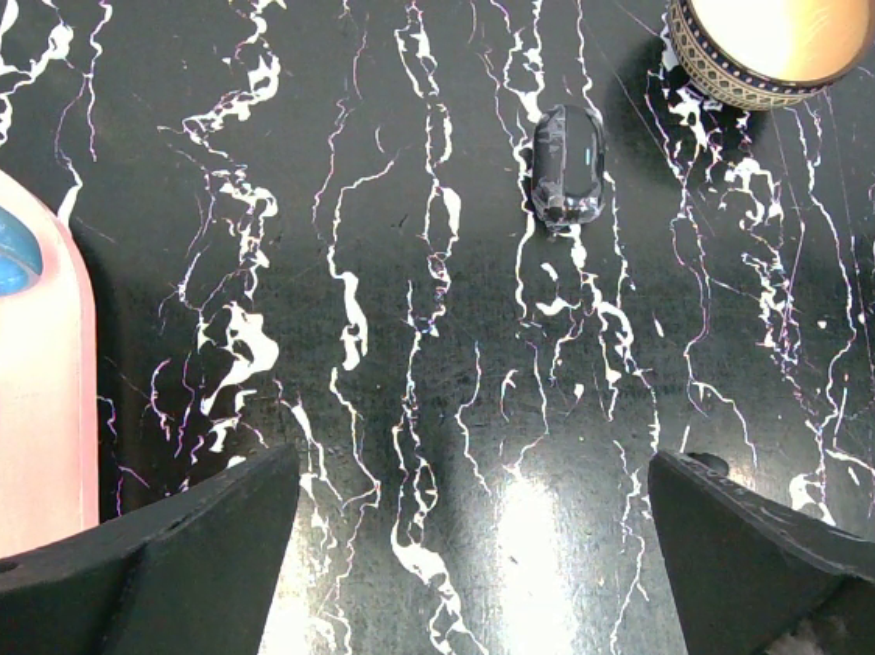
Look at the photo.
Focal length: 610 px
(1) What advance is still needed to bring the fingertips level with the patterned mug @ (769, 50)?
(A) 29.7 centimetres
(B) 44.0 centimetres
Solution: (A)
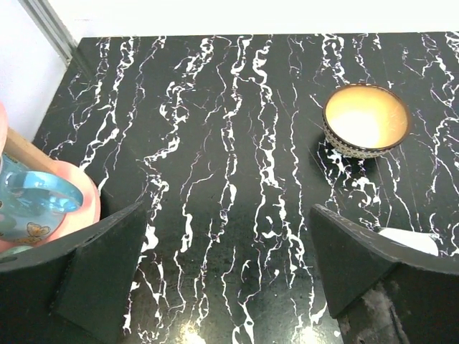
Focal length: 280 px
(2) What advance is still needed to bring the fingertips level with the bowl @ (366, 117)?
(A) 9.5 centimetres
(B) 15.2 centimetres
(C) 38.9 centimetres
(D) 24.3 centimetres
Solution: (D)
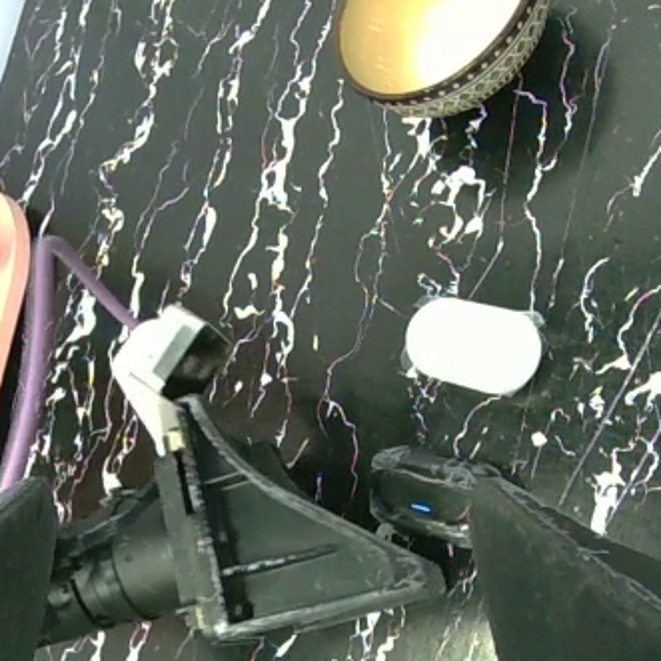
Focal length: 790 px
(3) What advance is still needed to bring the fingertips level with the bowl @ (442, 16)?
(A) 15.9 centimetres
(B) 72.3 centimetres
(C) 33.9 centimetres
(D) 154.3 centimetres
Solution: (C)
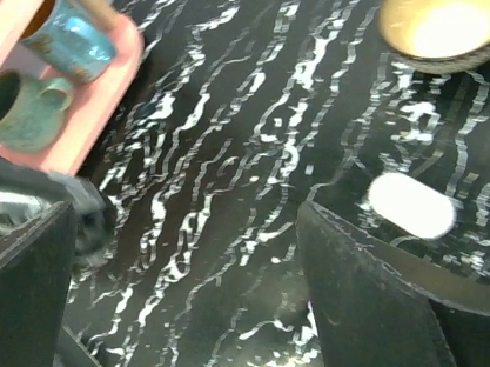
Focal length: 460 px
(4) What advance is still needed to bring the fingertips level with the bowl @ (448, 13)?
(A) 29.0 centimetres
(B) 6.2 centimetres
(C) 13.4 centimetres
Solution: (A)
